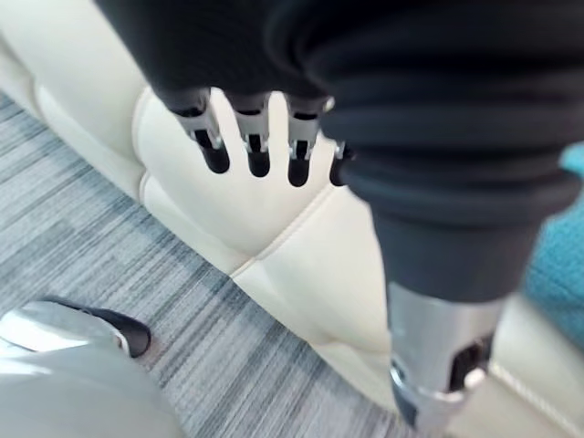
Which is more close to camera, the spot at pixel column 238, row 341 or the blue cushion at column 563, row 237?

The blue cushion at column 563, row 237.

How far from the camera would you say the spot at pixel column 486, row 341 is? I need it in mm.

67 mm.

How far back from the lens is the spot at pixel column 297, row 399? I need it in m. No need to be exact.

0.59 m.

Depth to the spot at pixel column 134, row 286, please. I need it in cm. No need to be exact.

53 cm.

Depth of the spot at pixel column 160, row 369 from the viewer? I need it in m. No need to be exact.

0.51 m.

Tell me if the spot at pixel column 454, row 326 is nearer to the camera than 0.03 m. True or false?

False.

